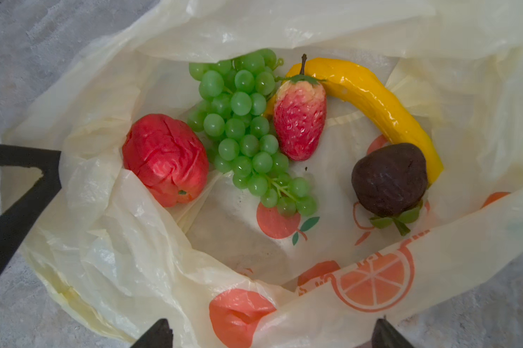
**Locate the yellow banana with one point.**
(376, 101)

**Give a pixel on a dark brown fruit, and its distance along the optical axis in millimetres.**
(389, 179), 190 mm

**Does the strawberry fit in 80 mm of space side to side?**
yep

